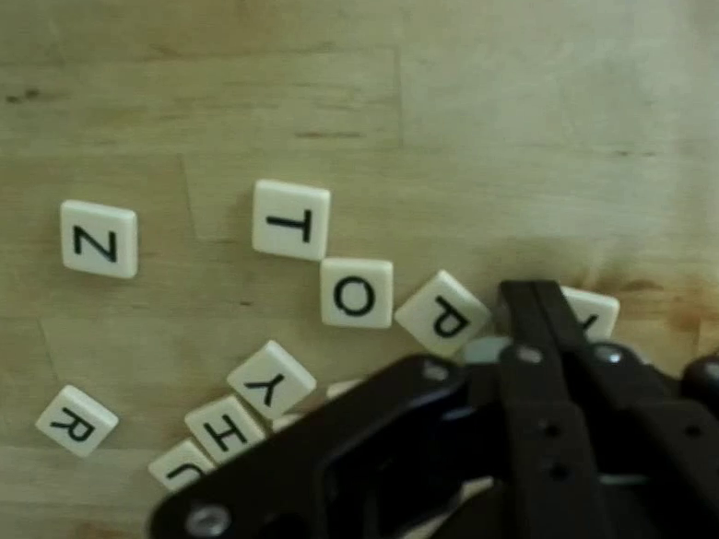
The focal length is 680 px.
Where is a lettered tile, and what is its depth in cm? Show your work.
Position in the image: (100, 248)
Edges: (62, 234), (138, 244)
Size in the image = sqrt((138 - 62)^2 + (244 - 234)^2) = 77 px
Physical size ≈ 2.0 cm
Distance from the camera = focal length * physical size / size in the image = 680 * 2.0 / 77 = 17.7 cm
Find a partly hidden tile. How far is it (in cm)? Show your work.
Position in the image: (273, 381)
Edges: (249, 358), (295, 405)
Size in the image = sqrt((295 - 249)^2 + (405 - 358)^2) = 66 px
Physical size ≈ 1.9 cm
Distance from the camera = focal length * physical size / size in the image = 680 * 1.9 / 66 = 19.6 cm
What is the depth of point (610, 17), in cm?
14.7
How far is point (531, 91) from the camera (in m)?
0.155
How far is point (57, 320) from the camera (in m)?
0.193
